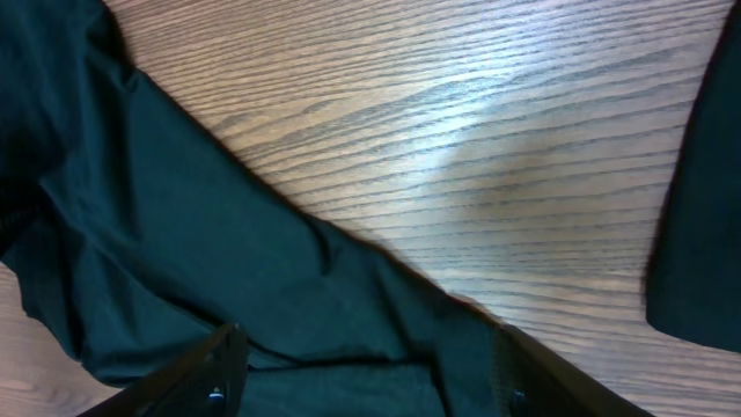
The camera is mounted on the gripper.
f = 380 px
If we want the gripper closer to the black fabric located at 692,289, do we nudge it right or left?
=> right
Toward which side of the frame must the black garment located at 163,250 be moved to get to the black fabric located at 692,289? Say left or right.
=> right
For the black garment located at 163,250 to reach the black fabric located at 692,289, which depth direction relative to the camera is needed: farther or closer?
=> closer
